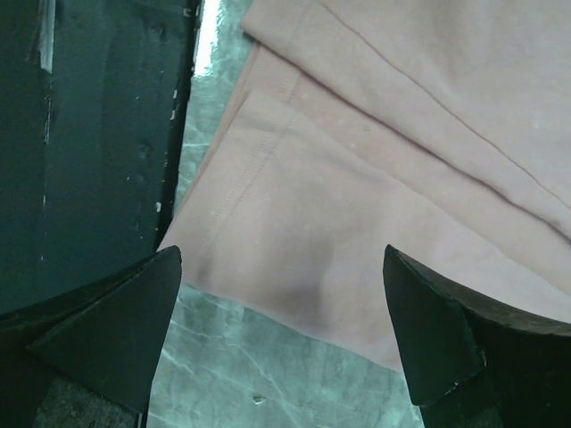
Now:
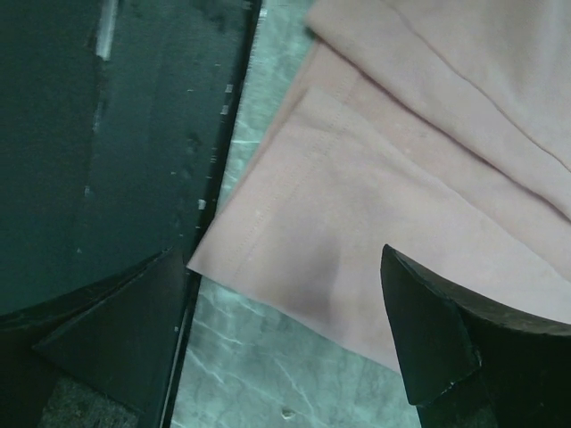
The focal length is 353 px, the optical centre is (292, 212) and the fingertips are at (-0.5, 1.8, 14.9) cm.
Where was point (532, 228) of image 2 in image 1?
[475, 212]
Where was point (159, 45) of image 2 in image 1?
[102, 55]
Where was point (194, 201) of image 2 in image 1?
[151, 205]
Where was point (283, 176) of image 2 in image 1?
[234, 177]
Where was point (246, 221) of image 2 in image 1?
[202, 221]
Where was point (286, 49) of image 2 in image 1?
[229, 53]
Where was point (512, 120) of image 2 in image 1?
[449, 110]
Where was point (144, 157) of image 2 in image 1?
[98, 164]
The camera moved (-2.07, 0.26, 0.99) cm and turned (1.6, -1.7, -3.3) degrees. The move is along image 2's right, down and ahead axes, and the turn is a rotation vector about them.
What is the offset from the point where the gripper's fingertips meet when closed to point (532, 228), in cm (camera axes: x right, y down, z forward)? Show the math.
Match in image 1: (475, 212)
Lens distortion: small
With the camera's turn undone = (475, 212) rotated by (-1.6, 1.7, 3.3) degrees = (488, 233)
Parallax in x = 488 - 532 = -44 px
Pixels from centre = 488 - 292 = 196 px
Depth = (focal length * move right - pixels from centre * move ahead) / parallax = (353 * (-2.07) - 196 * 0.99) / (-44) = (-730.71 - 194.04) / (-44) = -924.75 / (-44) = 21.0 cm
Right of the camera ~ 14.5 cm
Down from the camera ~ 1.0 cm
Offset = (right, down, depth) - fingertips = (14.5, 1.0, 21.0) - (-0.5, 1.8, 14.9) = (15.0, -0.8, 6.1) cm
Is that point where the fingertips would close? no
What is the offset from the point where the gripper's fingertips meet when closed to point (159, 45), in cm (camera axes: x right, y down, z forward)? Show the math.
Match in image 1: (102, 55)
Lens distortion: small
With the camera's turn undone = (102, 55) rotated by (-1.6, 1.7, 3.3) degrees = (126, 59)
Parallax in x = 126 - 159 = -33 px
Pixels from centre = 126 - 292 = -166 px
Depth = (focal length * move right - pixels from centre * move ahead) / parallax = (353 * (-2.07) - (-166) * 0.99) / (-33) = (-730.71 - (-164.34)) / (-33) = -566.37 / (-33) = 17.2 cm
Right of the camera ~ -6.6 cm
Down from the camera ~ -8.3 cm
Offset = (right, down, depth) - fingertips = (-6.6, -8.3, 17.2) - (-0.5, 1.8, 14.9) = (-6.1, -10.1, 2.3) cm
Is that point where the fingertips would close? no
